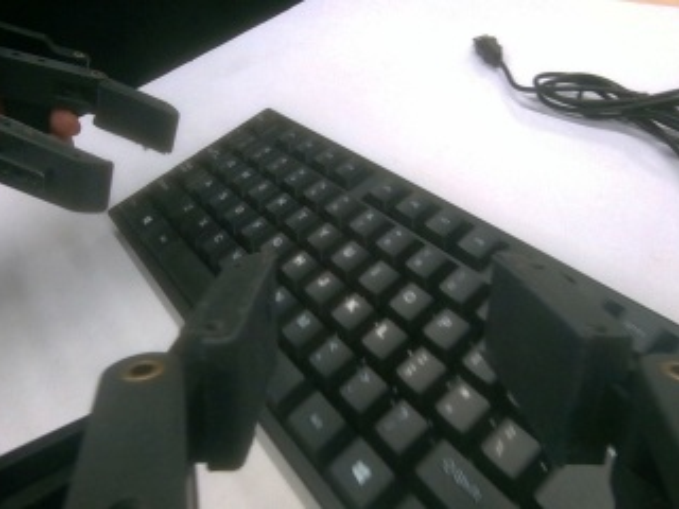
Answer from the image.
> depth check: the point at (376, 431) vs the point at (527, 230), which is farther
Return JSON.
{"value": "point at (527, 230)"}
> How far into the scene is the point at (527, 155), counting from the camera in centimetres? Return JSON.
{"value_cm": 26.2}
> Give the depth of the point at (370, 168) relative to the camera. Give it in centimetres. Return JSON.
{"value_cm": 25.1}
> Quick one: depth of the point at (41, 287) in centimetres? Return JSON.
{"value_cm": 27.2}
> Which one is closer to the lens, the point at (501, 404) or the point at (107, 225), in this image? Return JSON.
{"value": "point at (501, 404)"}
